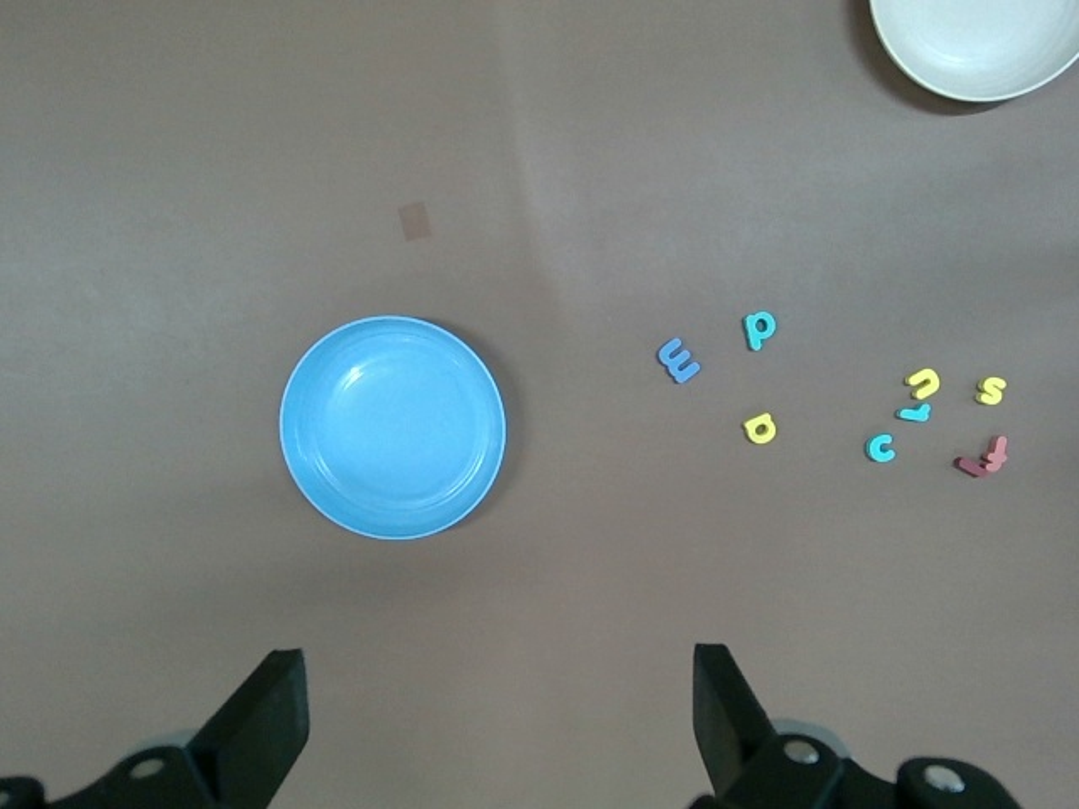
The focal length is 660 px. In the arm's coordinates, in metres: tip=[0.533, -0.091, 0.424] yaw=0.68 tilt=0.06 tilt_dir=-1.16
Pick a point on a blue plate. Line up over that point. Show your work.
Blue plate: pixel (391, 405)
Spot straight below the gripper: (541, 413)
Error right in the image ≈ -0.133 m
Error up in the image ≈ 0.010 m
Image right, in the arm's axes = (cos(yaw), sin(yaw)) = (cos(0.68), sin(0.68)) = (0.778, 0.629)
Image up, in the arm's axes = (-sin(yaw), cos(yaw)) = (-0.629, 0.778)
Move = error right * image right + error up * image up = -0.133 * (0.778, 0.629) + 0.010 * (-0.629, 0.778) = (-0.110, -0.076) m
New position = tip + move = (0.533, -0.091) + (-0.110, -0.076) = (0.423, -0.167) m
Length of the move = sqrt((-0.110)^2 + (-0.076)^2) = 0.134 m
Lined up to begin with (within 0.02 m)? 0.134 >= 0.02, so no
